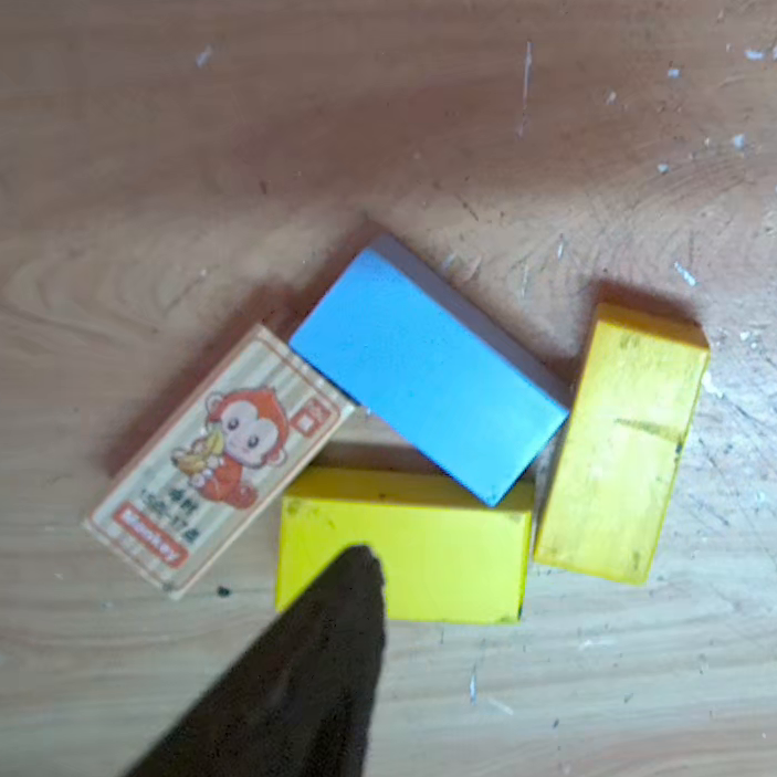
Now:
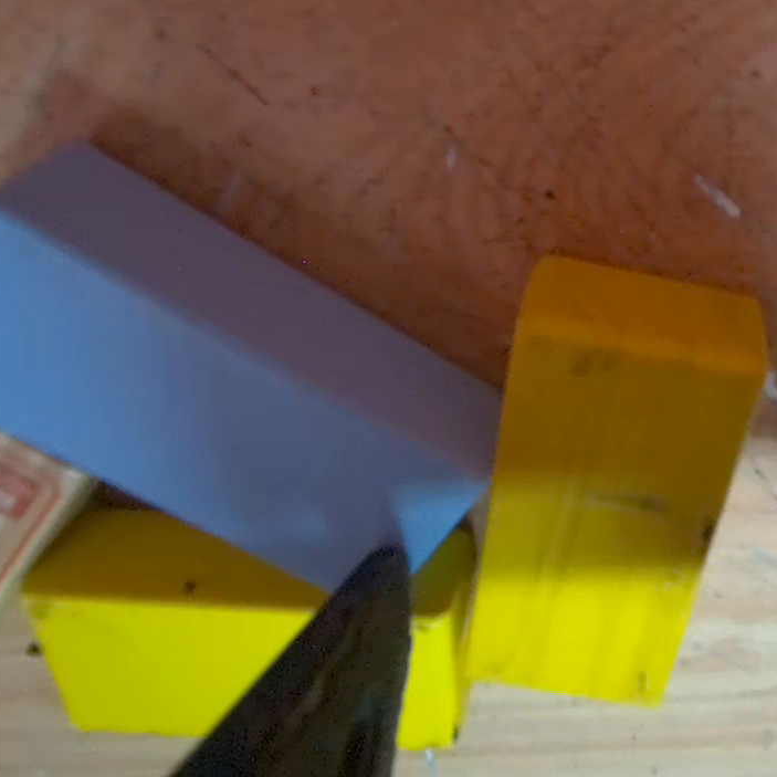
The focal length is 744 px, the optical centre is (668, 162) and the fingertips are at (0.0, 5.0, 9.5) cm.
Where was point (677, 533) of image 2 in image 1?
[663, 447]
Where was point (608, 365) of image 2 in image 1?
[636, 343]
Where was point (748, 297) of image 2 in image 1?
[699, 327]
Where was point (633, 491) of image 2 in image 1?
[642, 420]
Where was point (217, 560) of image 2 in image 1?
[396, 484]
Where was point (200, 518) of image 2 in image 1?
[413, 437]
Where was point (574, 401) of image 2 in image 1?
[619, 364]
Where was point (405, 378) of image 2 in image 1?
[525, 364]
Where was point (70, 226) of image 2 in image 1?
[393, 265]
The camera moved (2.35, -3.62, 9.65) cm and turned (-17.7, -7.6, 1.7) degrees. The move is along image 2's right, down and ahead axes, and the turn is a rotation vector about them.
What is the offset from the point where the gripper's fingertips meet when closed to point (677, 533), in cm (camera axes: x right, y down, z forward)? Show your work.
Match in image 1: (663, 447)
Lens distortion: small
With the camera's turn undone = (663, 447) rotated by (17.7, 7.6, -1.7) degrees = (765, 204)
Parallax in y = 204 - 533 = -329 px
Pixels from centre = 204 - 162 = 42 px
Depth = (focal length * move down - pixels from centre * move ahead) / parallax = (744 * (-3.62) - 42 * 9.65) / (-329) = (-2693.28 - 405.3) / (-329) = -3098.58 / (-329) = 9.4 cm
Right of the camera ~ 0.1 cm
Down from the camera ~ 4.4 cm
Offset = (right, down, depth) - fingertips = (0.1, 4.4, 9.4) - (0.0, 5.0, 9.5) = (0.1, -0.6, -0.1) cm
Between the fingers? yes
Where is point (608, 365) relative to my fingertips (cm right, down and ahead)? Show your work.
Match in image 1: (636, 343)
Lens distortion: small
With the camera's turn undone = (636, 343) rotated by (17.7, 7.6, -1.7) degrees = (737, 109)
Parallax in y = 109 - 365 = -256 px
Pixels from centre = 109 - 162 = -53 px
Depth = (focal length * move down - pixels from centre * move ahead) / parallax = (744 * (-3.62) - (-53) * 9.65) / (-256) = (-2693.28 - (-511.45)) / (-256) = -2181.83 / (-256) = 8.5 cm
Right of the camera = (x - centre x) * depth / focal length = (608 - 668) * 8.5 / 744 = -0.7 cm
Down from the camera = (y - centre y) * depth / focal length = (365 - 162) * 8.5 / 744 = 2.3 cm
Offset = (right, down, depth) - fingertips = (-0.7, 2.3, 8.5) - (0.0, 5.0, 9.5) = (-0.7, -2.7, -1.0) cm
Between the fingers? no
